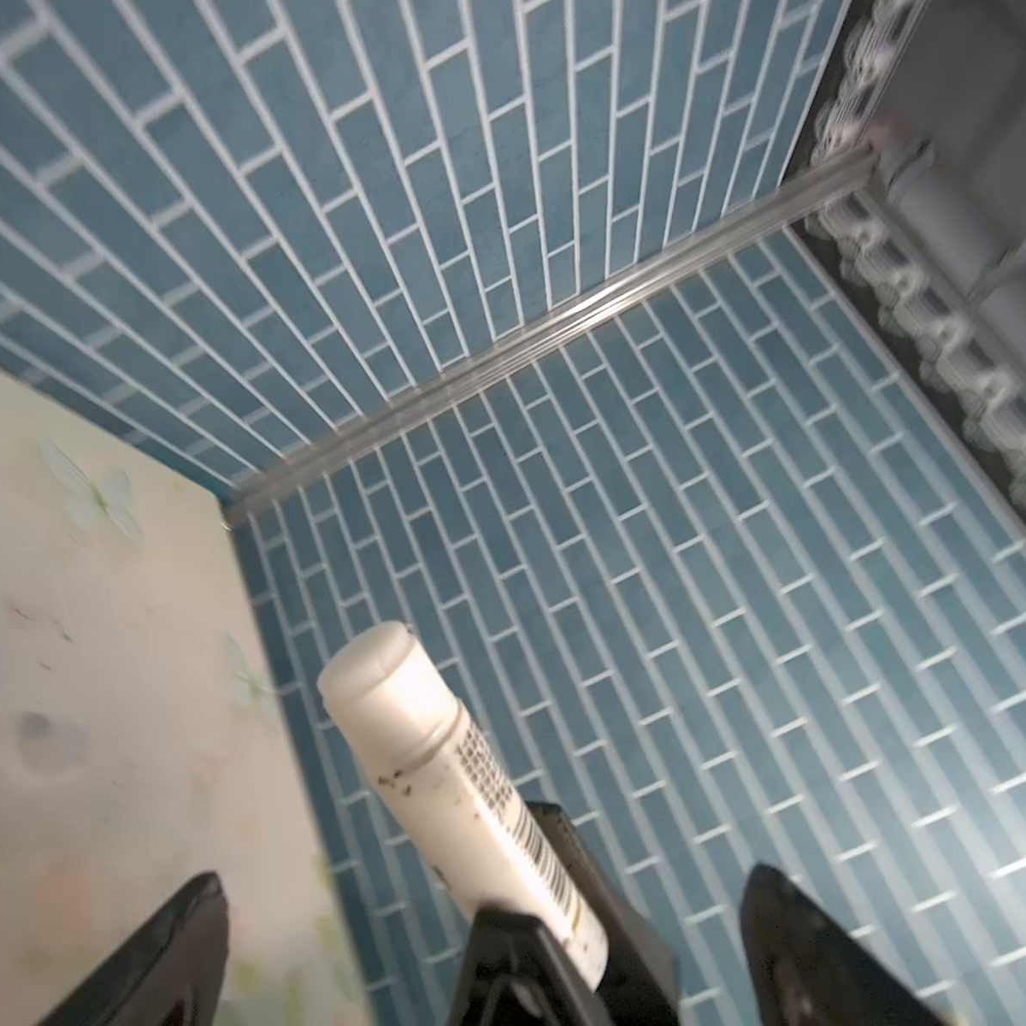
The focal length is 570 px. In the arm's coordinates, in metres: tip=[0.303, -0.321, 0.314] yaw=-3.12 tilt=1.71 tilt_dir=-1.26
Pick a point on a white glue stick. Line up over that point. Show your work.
White glue stick: at (407, 724)
Going straight down, the gripper lands: left of the image
Error right in the image ≈ -0.020 m, ignoring height (the point only appears right of the landing spot because of the viewpoint)
Error up in the image ≈ 0.024 m
Image right, in the arm's axes = (cos(yaw), sin(yaw)) = (cos(-3.12), sin(-3.12)) = (-1.000, -0.022)
Image up, in the arm's axes = (-sin(yaw), cos(yaw)) = (0.022, -1.000)
Move = error right × image right + error up × image up = -0.020 × (-1.000, -0.022) + 0.024 × (0.022, -1.000) = (0.021, -0.024) m
Target = tip + move = (0.303, -0.321) + (0.021, -0.024) = (0.324, -0.345) m
Length of the move = √(0.021² + (-0.024)²) = 0.032 m
Already lined up (within 0.02 m)? 0.032 ≥ 0.02, so no
